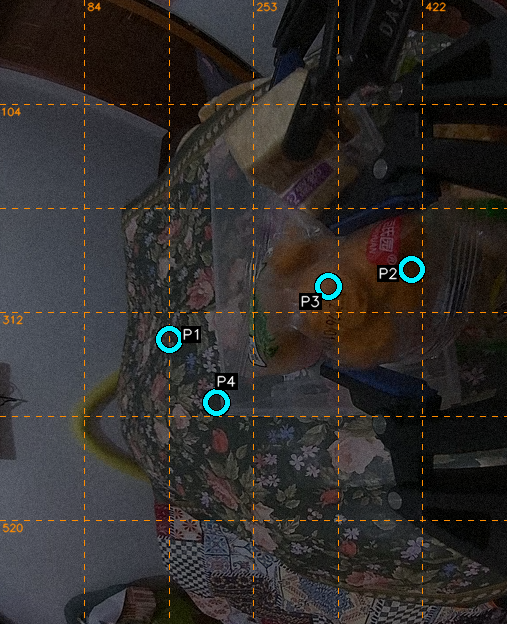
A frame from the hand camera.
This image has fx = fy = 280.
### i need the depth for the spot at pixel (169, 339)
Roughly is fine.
36 cm

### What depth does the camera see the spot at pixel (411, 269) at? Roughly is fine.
8 cm

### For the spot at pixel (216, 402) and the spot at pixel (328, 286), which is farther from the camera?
the spot at pixel (216, 402)

